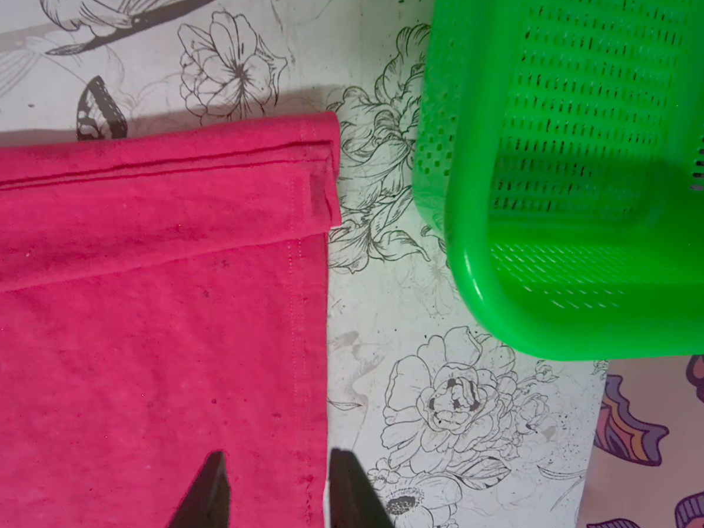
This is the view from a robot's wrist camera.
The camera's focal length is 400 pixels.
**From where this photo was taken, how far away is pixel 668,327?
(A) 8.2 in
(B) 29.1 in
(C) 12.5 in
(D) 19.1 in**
(A)

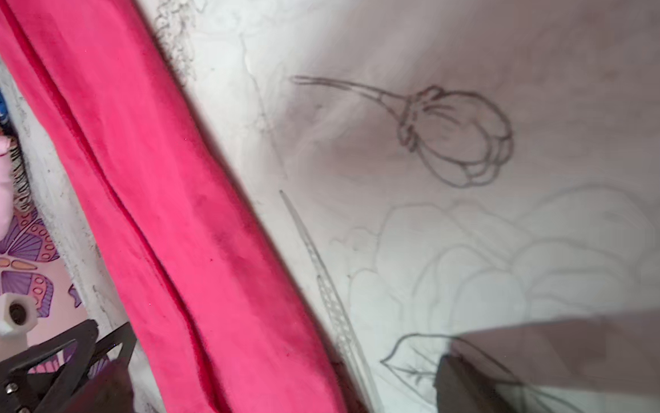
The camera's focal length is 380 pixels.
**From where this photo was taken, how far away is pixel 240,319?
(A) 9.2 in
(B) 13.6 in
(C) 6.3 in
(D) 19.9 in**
(C)

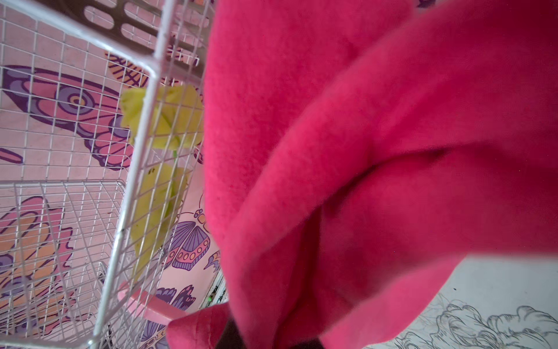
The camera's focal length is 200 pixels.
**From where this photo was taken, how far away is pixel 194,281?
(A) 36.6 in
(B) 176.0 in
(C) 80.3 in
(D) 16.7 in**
(D)

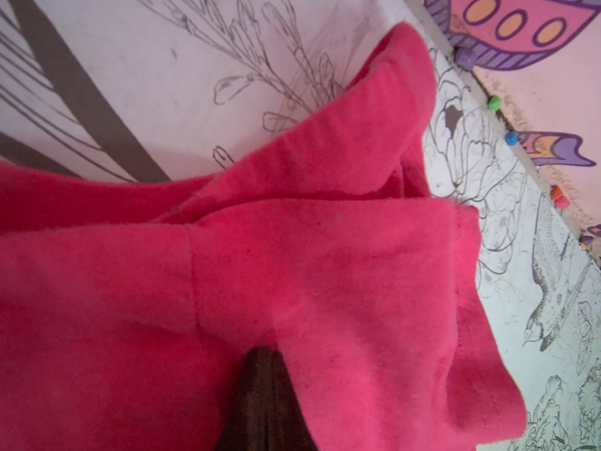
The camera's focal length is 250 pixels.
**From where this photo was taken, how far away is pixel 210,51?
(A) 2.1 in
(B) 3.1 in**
(B)

